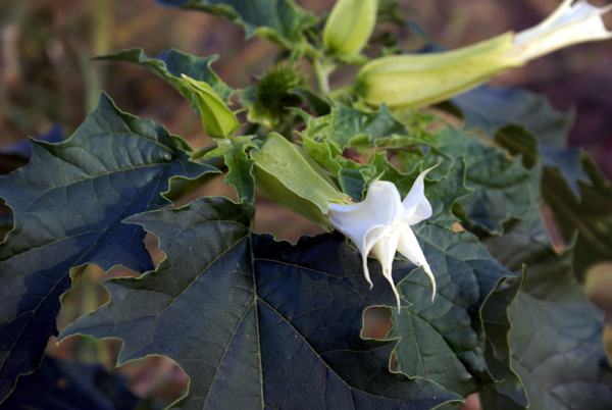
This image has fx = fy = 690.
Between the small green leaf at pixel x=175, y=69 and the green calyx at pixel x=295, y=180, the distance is 5.4 cm.
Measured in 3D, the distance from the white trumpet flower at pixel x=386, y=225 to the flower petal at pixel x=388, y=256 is 0.7 cm.
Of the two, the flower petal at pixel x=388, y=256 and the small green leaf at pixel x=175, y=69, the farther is the small green leaf.
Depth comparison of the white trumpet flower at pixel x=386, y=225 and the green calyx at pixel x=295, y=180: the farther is the green calyx.
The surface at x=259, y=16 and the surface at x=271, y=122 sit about 5.9 cm from each other.
